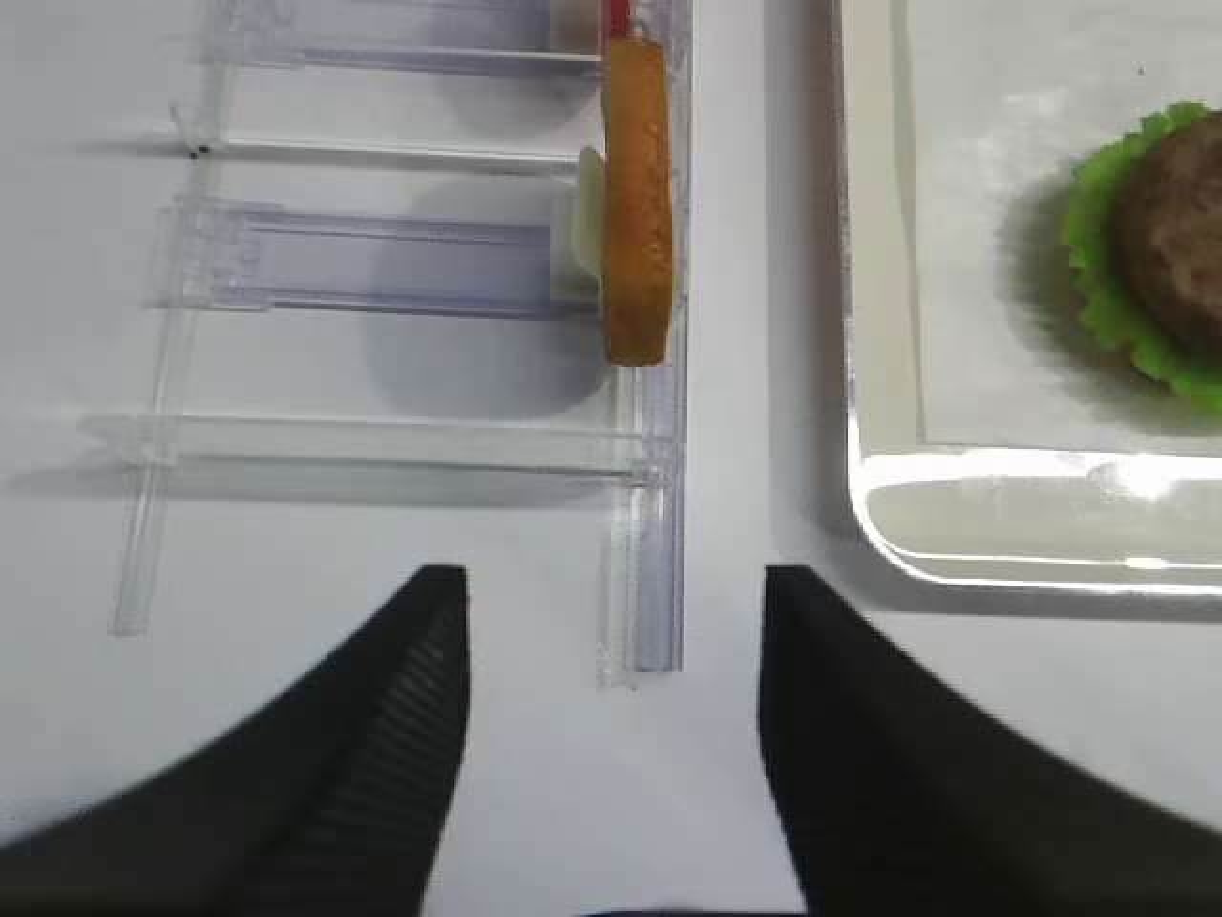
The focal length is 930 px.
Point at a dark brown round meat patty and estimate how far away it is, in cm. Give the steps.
Location: (1169, 209)
Edge pixels: (1168, 136), (1168, 331)
Size in the image = 331 − 136 = 195 px
Real size ≈ 6.6 cm
Depth = focal length × real size / size in the image = 930 × 6.6 / 195 = 31.5 cm
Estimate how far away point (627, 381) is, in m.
0.336
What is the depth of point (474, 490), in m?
0.324
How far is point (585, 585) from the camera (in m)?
0.317
